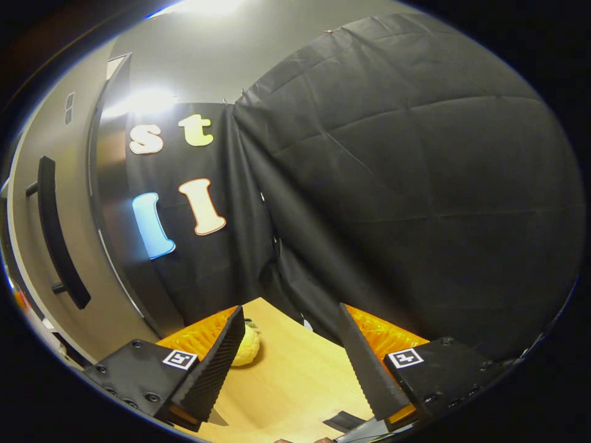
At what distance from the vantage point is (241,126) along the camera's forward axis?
3.314 ft

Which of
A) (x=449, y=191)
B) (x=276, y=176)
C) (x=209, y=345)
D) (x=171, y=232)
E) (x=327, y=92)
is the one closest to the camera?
(x=209, y=345)

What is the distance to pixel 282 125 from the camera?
0.785 meters

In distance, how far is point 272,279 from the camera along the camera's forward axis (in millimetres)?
1005

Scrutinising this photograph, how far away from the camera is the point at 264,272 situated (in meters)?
0.983

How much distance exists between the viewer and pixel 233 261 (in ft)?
3.007

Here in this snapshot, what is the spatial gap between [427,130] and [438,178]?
16.1 cm

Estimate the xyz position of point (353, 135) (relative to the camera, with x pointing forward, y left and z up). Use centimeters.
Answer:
(58.6, -19.7, 33.4)

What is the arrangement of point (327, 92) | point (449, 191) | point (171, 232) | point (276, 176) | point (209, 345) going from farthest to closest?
point (276, 176), point (171, 232), point (327, 92), point (449, 191), point (209, 345)

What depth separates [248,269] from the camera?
948 mm

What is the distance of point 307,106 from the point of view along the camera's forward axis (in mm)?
668

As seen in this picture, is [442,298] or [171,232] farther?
[171,232]

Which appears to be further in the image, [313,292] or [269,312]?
[313,292]

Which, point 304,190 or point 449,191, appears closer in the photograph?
point 449,191

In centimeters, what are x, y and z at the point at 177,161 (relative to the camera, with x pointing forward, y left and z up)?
(79.7, 57.8, 34.1)

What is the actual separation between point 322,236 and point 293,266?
304 millimetres

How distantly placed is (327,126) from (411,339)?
2.420 feet

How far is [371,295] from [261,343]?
47.5 centimetres

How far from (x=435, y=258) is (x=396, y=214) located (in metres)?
0.212

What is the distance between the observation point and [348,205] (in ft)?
2.214

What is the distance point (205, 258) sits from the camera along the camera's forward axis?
2.700ft

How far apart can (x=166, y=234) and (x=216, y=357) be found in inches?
32.31

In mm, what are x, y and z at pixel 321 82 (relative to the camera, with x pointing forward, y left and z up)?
(591, -107, 636)
